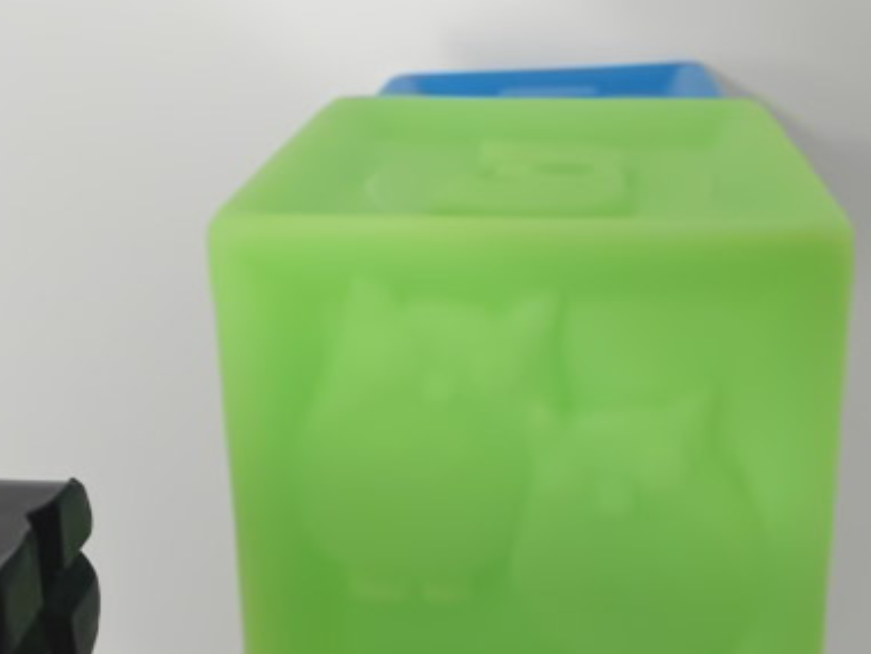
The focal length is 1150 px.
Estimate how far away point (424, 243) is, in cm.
9.8
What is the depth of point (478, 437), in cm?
10.3
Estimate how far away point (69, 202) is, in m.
0.203
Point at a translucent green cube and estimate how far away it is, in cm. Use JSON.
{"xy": [536, 335], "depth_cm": 10.0}
